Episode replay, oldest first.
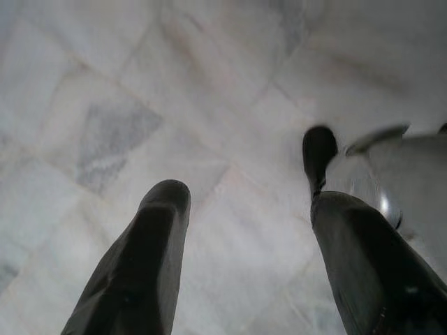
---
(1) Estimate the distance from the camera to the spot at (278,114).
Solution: 60.0 cm
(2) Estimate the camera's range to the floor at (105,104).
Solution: 63.9 cm
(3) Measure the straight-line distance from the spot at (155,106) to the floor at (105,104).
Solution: 11.6 cm
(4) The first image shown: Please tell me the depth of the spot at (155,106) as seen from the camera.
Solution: 62.6 cm
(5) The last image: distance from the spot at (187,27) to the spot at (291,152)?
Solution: 34.4 cm
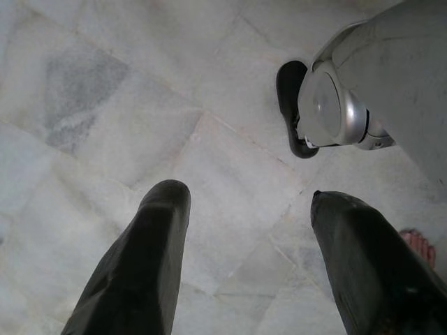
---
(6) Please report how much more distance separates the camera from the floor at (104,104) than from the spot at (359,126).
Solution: 39.9 cm
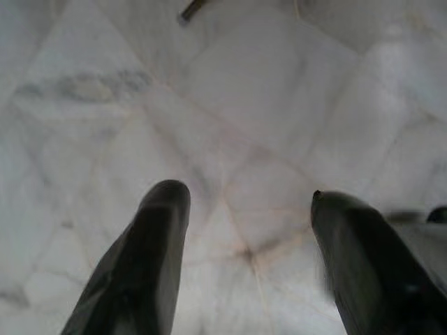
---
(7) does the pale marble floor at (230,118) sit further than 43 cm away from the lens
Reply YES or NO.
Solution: YES
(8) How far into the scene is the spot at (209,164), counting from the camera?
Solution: 67.2 cm
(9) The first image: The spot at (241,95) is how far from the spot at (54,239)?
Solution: 57.4 cm
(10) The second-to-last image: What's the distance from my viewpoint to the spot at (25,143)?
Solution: 65.0 cm
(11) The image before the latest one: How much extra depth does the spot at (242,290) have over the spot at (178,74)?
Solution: 9.9 cm
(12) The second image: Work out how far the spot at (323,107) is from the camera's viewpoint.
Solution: 25.1 cm
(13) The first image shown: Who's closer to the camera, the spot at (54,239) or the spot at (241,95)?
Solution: the spot at (241,95)
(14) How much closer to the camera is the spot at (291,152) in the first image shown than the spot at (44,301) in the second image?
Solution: 14.9 cm
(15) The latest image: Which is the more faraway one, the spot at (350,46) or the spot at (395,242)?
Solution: the spot at (350,46)
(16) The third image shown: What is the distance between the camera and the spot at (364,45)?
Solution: 64.4 cm
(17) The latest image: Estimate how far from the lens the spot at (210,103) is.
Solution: 67.9 cm
